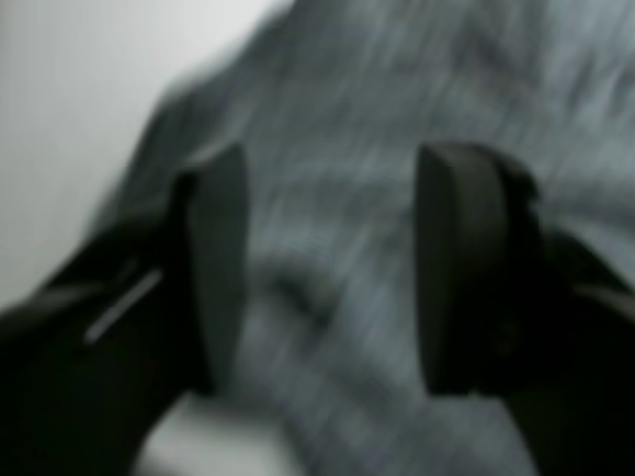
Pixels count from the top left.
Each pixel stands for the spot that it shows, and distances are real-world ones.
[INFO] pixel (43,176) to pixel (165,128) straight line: 1.6 inches.
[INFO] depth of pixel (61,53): 7.4 inches.
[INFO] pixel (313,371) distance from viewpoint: 9.4 inches.
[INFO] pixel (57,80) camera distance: 7.4 inches.
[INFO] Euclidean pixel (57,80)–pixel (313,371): 5.5 inches.
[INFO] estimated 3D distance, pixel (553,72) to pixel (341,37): 5.0 inches.
